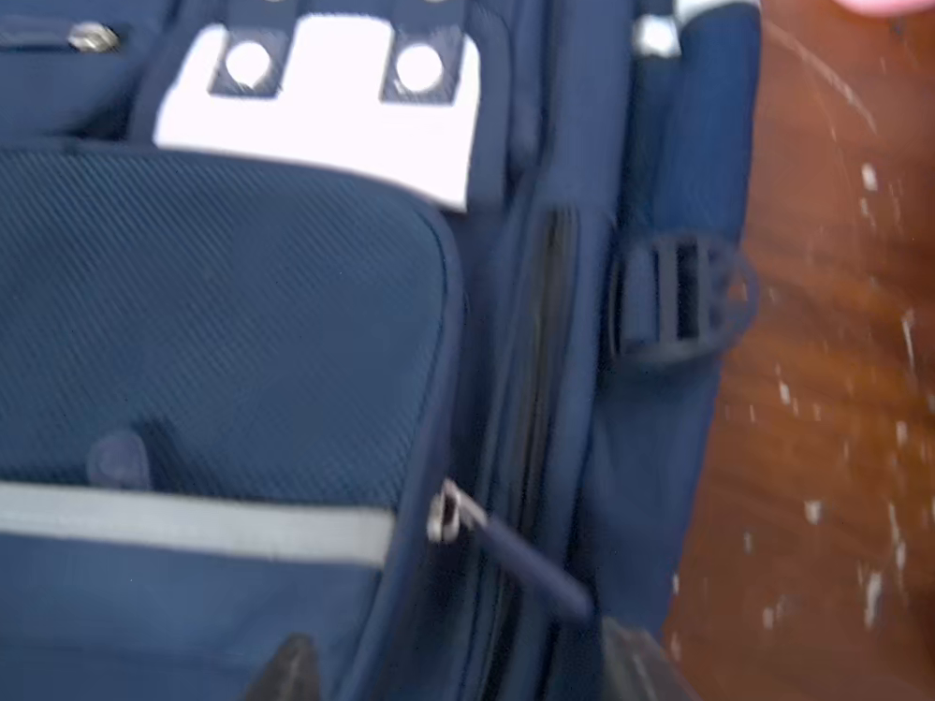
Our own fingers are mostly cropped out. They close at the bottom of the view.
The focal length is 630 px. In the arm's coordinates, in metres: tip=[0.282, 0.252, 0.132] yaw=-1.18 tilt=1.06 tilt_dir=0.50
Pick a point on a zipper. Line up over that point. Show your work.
Zipper: pixel (16, 33)
Going straight down, the gripper lands at: (472, 694)
Error right in the picture ~ -0.166 m
Error up in the picture ~ 0.208 m
Picture right, in the arm's axes = (cos(yaw), sin(yaw)) = (cos(-1.18), sin(-1.18)) = (0.381, -0.925)
Picture up, in the arm's axes = (-sin(yaw), cos(yaw)) = (0.925, 0.381)
Move = error right * picture right + error up * picture up = -0.166 * (0.381, -0.925) + 0.208 * (0.925, 0.381) = (0.129, 0.233) m
Target = tip + move = (0.282, 0.252) + (0.129, 0.233) = (0.411, 0.485) m
Length of the move = sqrt(0.129**2 + 0.233**2) = 0.266 m
Lined up already (within 0.02 m)? 0.266 >= 0.02, so no
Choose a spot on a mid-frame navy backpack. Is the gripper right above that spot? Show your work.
Mid-frame navy backpack: pixel (172, 301)
Going straight down, the gripper lands at: (472, 694)
Error right in the picture ~ -0.073 m
Error up in the picture ~ 0.084 m
Picture right, in the arm's axes = (cos(yaw), sin(yaw)) = (cos(-1.18), sin(-1.18)) = (0.381, -0.925)
Picture up, in the arm's axes = (-sin(yaw), cos(yaw)) = (0.925, 0.381)
Move = error right * picture right + error up * picture up = -0.073 * (0.381, -0.925) + 0.084 * (0.925, 0.381) = (0.050, 0.100) m
Target = tip + move = (0.282, 0.252) + (0.050, 0.100) = (0.332, 0.352) m
Length of the move = sqrt(0.050**2 + 0.100**2) = 0.112 m
Lined up (within 0.02 m)? 0.112 >= 0.02, so no
